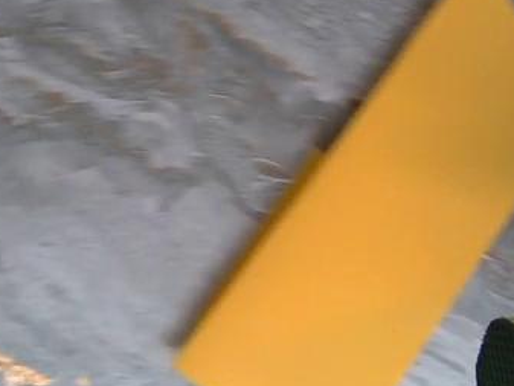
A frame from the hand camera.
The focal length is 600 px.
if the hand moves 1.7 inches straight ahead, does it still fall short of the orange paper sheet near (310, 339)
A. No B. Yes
B. Yes
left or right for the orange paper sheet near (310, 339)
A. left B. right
B. right
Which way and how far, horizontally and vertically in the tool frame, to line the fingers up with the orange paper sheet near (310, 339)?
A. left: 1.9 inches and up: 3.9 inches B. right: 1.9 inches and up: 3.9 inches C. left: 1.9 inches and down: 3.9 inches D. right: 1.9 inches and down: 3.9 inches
D. right: 1.9 inches and down: 3.9 inches
